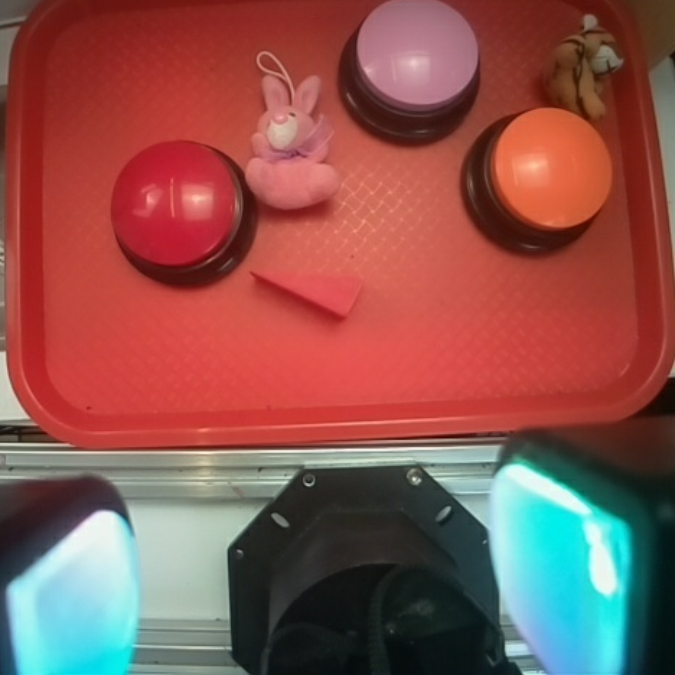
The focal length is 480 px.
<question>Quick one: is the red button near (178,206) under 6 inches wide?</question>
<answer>Yes</answer>
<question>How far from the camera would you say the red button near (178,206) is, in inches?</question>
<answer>10.6</answer>
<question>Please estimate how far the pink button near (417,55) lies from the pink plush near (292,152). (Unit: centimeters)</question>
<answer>9.1</answer>
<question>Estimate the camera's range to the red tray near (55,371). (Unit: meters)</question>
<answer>0.299</answer>
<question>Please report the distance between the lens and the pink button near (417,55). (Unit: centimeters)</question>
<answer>26.6</answer>
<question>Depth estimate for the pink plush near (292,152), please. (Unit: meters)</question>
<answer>0.273</answer>
